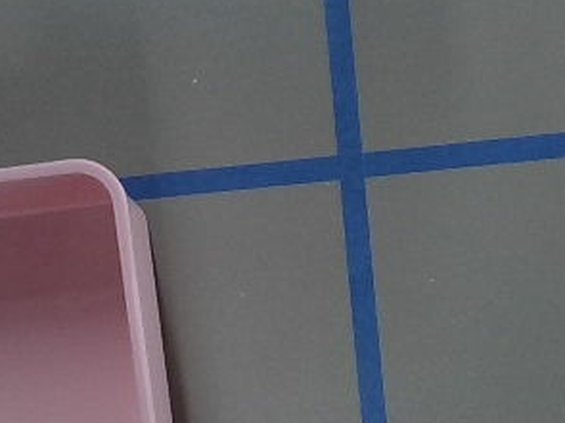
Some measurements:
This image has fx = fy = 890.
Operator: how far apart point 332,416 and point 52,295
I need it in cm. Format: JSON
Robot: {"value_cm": 12.6}
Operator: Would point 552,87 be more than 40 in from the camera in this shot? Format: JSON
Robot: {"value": false}
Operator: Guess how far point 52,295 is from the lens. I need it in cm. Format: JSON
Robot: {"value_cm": 36.1}
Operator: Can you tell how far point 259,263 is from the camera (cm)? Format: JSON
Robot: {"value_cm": 36.5}
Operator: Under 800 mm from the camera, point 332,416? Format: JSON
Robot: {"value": true}
